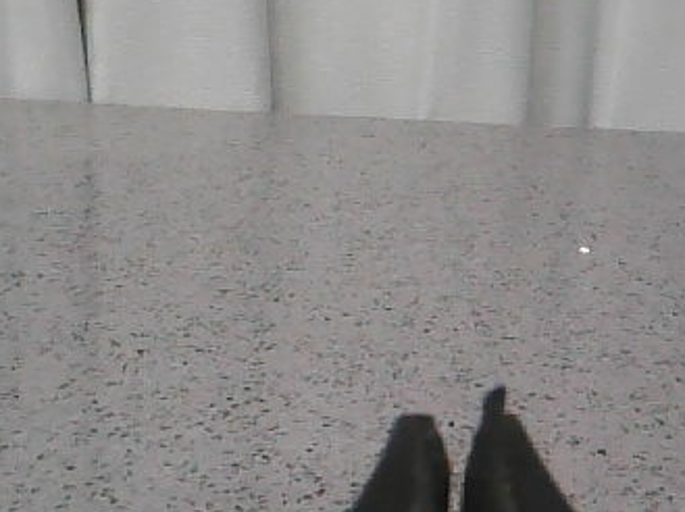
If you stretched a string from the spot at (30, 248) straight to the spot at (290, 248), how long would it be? 10.4 cm.
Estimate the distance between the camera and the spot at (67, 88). 63.7 cm.
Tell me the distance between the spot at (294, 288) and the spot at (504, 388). 10.6 cm.
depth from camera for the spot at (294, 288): 40.5 cm.
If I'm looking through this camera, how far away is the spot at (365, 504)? 9.2 cm.
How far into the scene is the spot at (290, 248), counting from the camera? 44.2 cm.
